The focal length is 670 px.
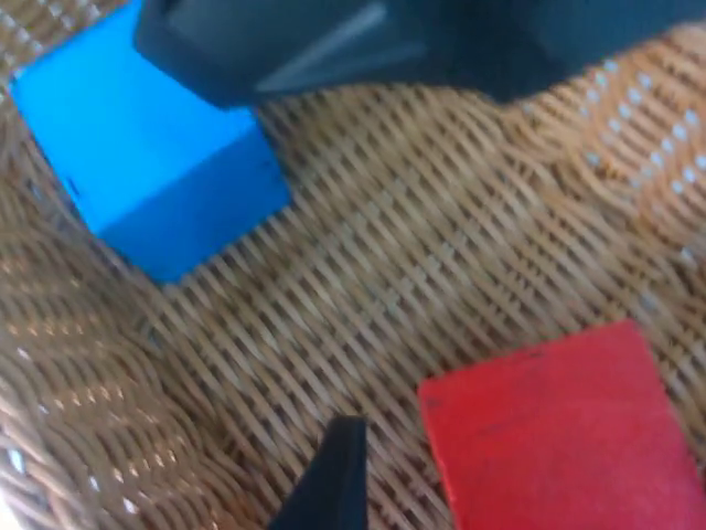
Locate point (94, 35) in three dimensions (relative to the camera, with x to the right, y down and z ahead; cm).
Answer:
(-6.9, -6.4, 18.0)

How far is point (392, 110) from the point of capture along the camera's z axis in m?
0.223

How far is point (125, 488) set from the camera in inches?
6.50

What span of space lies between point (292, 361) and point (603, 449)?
0.317ft

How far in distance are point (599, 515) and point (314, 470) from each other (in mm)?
72

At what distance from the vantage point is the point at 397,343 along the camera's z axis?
20.3 cm

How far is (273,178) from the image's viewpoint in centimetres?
20.0

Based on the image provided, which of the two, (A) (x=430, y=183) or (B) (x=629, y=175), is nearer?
(B) (x=629, y=175)

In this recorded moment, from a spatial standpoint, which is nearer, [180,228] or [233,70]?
[233,70]

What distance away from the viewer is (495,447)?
0.464ft

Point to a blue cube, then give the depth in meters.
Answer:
[145,182], 0.170 meters

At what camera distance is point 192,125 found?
0.172 metres

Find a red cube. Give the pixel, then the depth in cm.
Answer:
[556, 435], 14.0 cm

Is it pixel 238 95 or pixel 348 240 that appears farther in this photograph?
pixel 348 240

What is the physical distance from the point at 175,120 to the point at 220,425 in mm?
90

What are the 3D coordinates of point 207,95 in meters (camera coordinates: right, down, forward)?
(-0.027, -0.032, 0.121)

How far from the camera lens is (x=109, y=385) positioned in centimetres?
19.1

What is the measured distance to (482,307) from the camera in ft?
0.663

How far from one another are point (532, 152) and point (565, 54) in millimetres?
138
